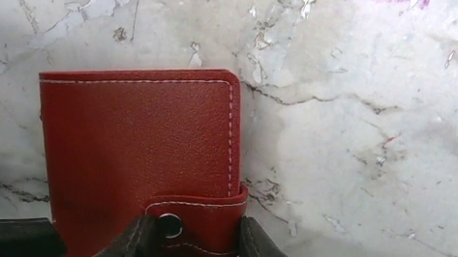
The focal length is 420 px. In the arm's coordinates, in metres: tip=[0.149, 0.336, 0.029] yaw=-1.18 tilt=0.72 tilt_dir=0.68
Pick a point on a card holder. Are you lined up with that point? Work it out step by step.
Card holder: at (140, 127)
Spot straight below the gripper: (198, 226)
Error right in the image ≈ -0.019 m
Error up in the image ≈ 0.036 m
Image right, in the arm's axes = (cos(yaw), sin(yaw)) = (cos(-1.18), sin(-1.18)) = (0.381, -0.925)
Image up, in the arm's axes = (-sin(yaw), cos(yaw)) = (0.925, 0.381)
Move = error right × image right + error up × image up = -0.019 × (0.381, -0.925) + 0.036 × (0.925, 0.381) = (0.026, 0.031) m
Goal = tip + move = (0.149, 0.336) + (0.026, 0.031) = (0.175, 0.367) m
Distance to move = √(0.026² + 0.031²) = 0.040 m
Lined up (within 0.02 m)? 0.040 ≥ 0.02, so no
